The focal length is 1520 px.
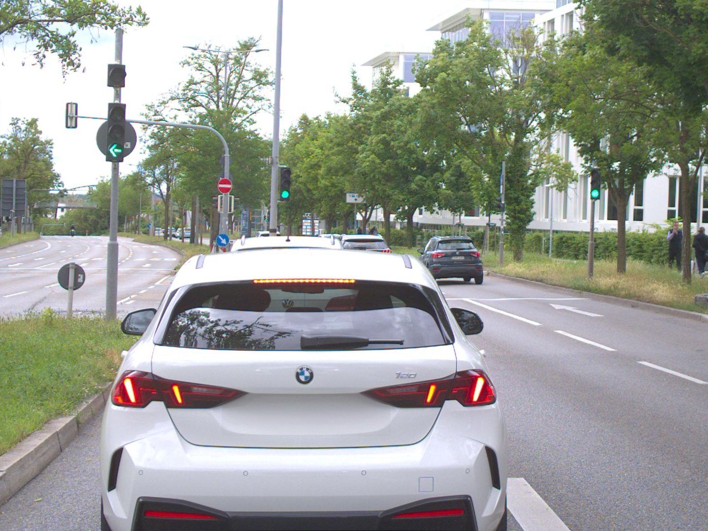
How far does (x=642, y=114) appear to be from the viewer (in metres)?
39.4

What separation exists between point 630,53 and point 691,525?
2588 cm

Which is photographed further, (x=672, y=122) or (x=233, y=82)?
(x=233, y=82)

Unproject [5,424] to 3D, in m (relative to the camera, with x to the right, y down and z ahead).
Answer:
(-2.42, 1.10, 10.51)

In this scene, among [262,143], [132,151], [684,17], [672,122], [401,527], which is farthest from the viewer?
[262,143]

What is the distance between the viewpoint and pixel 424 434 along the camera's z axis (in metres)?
6.23

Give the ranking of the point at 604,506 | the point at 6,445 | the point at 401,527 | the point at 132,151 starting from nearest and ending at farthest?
1. the point at 401,527
2. the point at 604,506
3. the point at 6,445
4. the point at 132,151

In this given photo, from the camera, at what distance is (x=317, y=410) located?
247 inches

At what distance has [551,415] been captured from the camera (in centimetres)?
1367

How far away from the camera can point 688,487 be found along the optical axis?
963 centimetres

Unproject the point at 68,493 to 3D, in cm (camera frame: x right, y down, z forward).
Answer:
(-174, 138, 921)

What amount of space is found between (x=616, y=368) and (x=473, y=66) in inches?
1808

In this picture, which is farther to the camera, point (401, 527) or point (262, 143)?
point (262, 143)

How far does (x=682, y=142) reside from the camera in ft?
120

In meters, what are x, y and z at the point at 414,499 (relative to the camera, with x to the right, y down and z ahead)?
(0.25, 0.94, 6.16)

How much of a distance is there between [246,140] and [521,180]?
11.9 metres

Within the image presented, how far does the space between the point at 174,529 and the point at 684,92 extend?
29.8 m

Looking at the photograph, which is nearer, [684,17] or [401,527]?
[401,527]

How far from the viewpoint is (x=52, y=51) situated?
14969 millimetres

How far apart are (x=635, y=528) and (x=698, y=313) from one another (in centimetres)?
2155

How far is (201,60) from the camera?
7783cm

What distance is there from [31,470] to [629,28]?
2471cm

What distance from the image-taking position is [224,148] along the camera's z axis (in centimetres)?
6484
